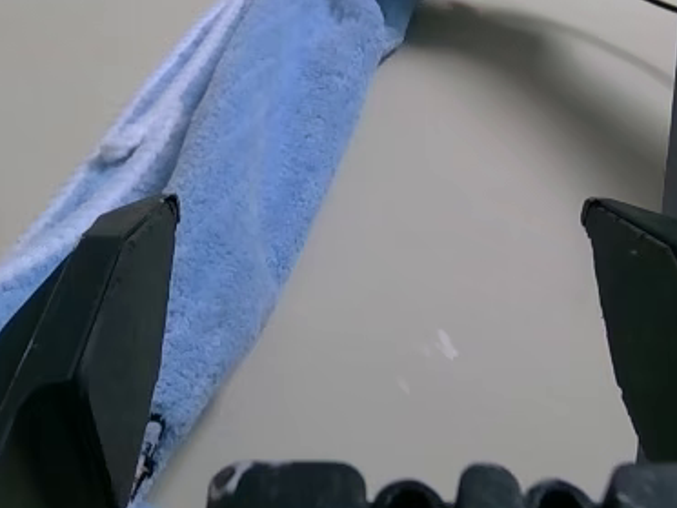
Of point (297,474) and point (606,401), the one farther from the camera is point (606,401).
Seen from the camera, point (57,372) lies at a depth of seventy-nine millimetres.
Point (663,399) sits ninety-eight millimetres from the camera.
Of point (151,279) and point (608,46), the more remote from the camera is point (608,46).
From where the picture was taken, point (141,243) is about one hundred four millimetres away.
The Euclidean distance from point (141,243) to point (606,401) measures two hundred twenty-six millimetres.
The distance from point (151,279) to point (663,399) is seventy-four millimetres.
